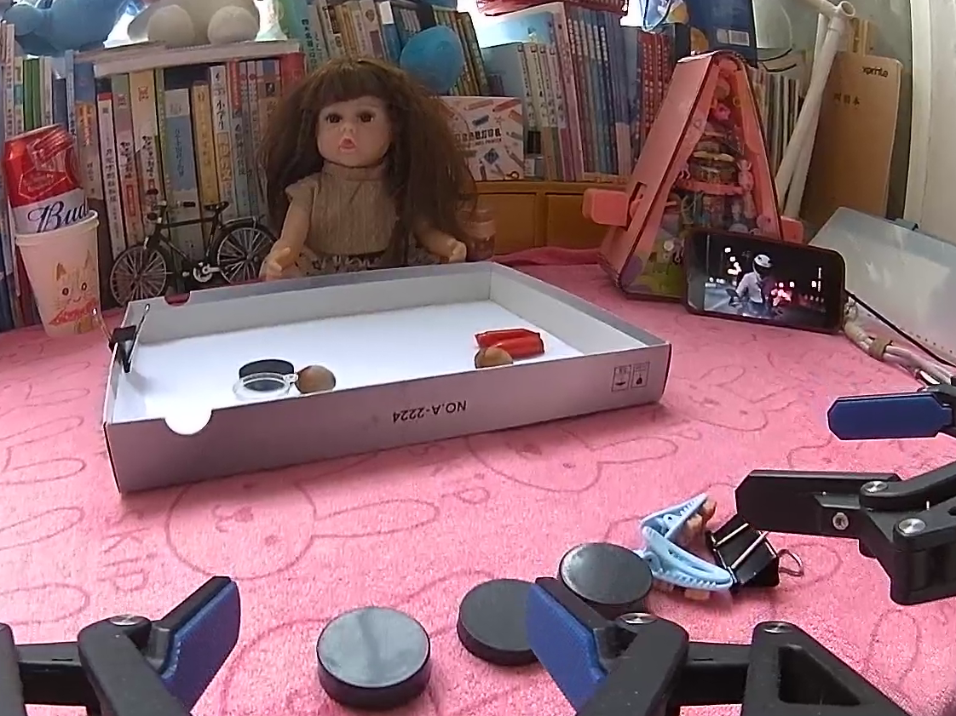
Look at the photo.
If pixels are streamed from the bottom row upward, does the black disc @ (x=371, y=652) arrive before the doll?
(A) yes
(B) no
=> (A) yes
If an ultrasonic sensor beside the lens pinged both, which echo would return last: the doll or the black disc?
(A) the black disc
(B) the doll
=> (B) the doll
